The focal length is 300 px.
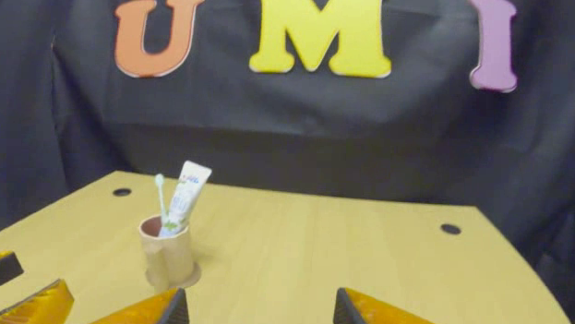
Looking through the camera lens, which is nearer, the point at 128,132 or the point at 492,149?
the point at 492,149

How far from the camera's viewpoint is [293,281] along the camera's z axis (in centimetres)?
45.9

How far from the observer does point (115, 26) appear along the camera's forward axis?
74.8 cm

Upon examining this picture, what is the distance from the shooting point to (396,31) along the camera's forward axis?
0.648 m

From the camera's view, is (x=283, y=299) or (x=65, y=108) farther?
(x=65, y=108)

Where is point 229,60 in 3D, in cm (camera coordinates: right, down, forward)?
(-14.9, -30.7, 73.0)

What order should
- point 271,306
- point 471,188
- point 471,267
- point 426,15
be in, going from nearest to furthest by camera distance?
1. point 271,306
2. point 471,267
3. point 426,15
4. point 471,188

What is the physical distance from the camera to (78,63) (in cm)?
72.5

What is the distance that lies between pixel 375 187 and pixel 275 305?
47.9 cm

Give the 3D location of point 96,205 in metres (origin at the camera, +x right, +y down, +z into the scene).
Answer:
(-0.491, 0.126, 0.640)

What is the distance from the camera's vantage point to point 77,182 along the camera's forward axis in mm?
863

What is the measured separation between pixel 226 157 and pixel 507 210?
867 mm

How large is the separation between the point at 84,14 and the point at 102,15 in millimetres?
70

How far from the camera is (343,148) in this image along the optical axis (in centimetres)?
74.8

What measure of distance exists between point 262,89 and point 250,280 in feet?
1.713

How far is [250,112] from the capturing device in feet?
2.473

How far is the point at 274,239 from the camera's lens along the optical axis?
576 mm

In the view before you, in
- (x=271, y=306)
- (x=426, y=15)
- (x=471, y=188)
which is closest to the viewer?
(x=271, y=306)

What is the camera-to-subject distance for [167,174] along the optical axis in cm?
83.9

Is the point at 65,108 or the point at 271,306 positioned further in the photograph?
the point at 65,108

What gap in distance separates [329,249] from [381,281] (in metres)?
0.131

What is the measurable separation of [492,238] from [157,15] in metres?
1.141

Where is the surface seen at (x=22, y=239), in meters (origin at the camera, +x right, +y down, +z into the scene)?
(-0.600, 0.200, 0.444)
